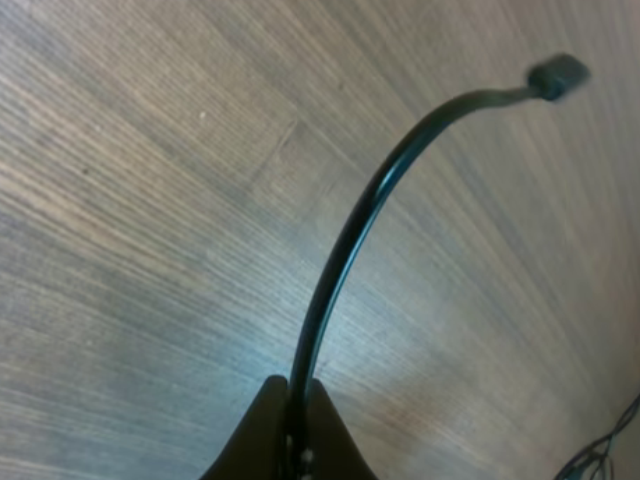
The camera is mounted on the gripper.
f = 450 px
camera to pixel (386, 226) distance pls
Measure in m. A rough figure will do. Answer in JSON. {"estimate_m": 0.26}
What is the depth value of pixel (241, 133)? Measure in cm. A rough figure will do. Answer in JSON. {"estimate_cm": 20}
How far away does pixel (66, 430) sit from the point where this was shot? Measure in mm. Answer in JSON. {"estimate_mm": 180}
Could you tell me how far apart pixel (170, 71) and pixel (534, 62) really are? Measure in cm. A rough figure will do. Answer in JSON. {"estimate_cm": 25}
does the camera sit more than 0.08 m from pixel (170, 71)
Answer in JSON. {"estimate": true}
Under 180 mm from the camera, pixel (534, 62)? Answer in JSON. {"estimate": false}
